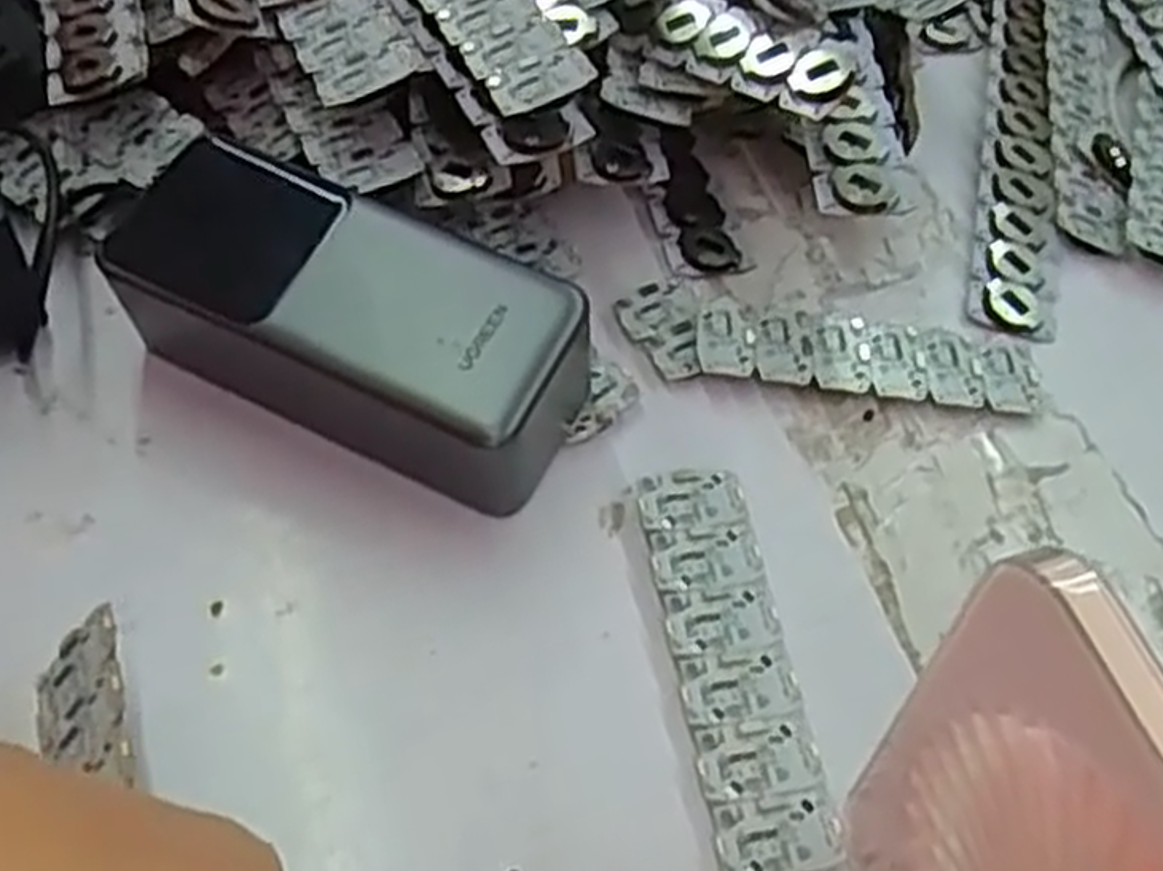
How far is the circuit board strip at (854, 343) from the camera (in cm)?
38.8
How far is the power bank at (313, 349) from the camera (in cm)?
34.5
